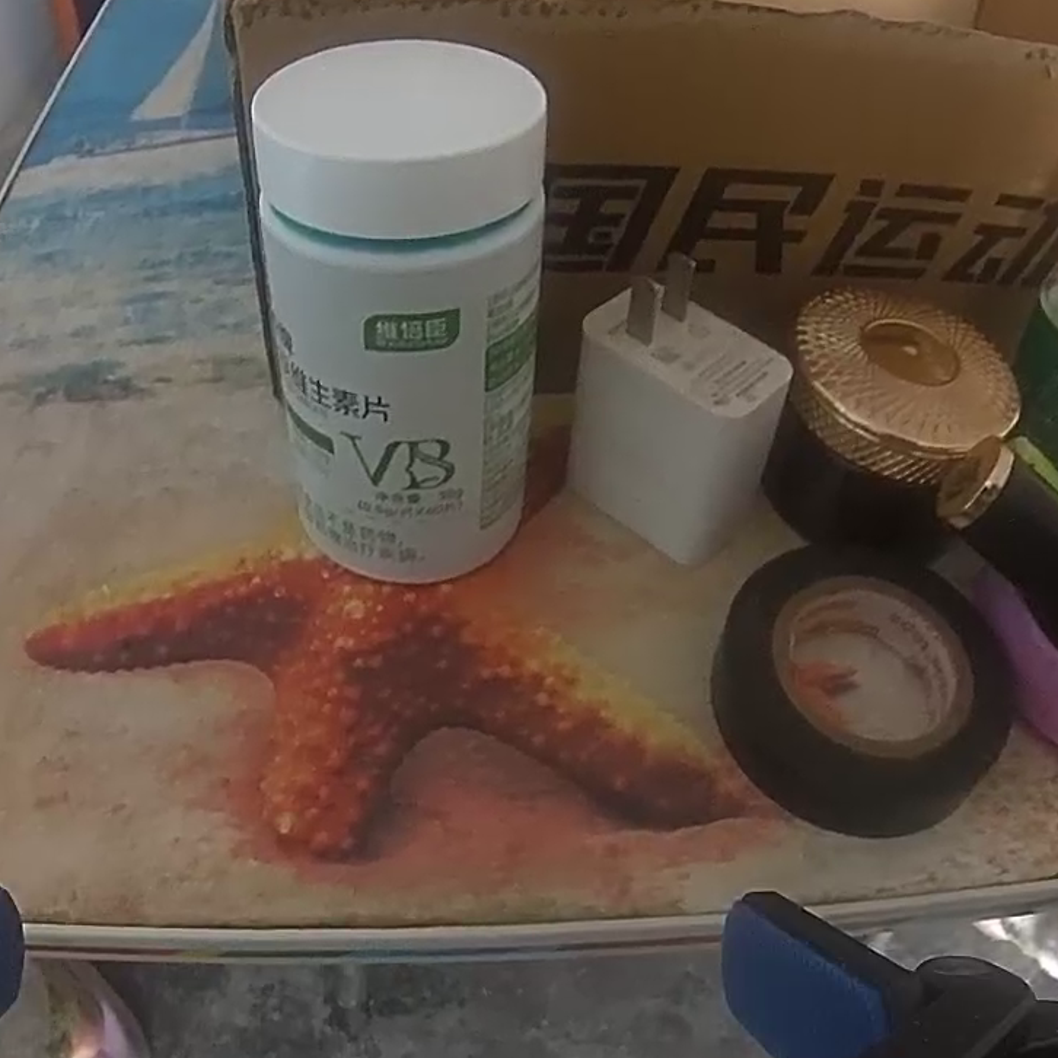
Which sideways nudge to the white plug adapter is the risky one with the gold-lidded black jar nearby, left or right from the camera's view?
right

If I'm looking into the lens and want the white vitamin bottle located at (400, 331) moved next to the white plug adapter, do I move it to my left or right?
left

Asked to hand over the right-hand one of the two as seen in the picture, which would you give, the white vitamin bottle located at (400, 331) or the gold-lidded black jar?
the gold-lidded black jar

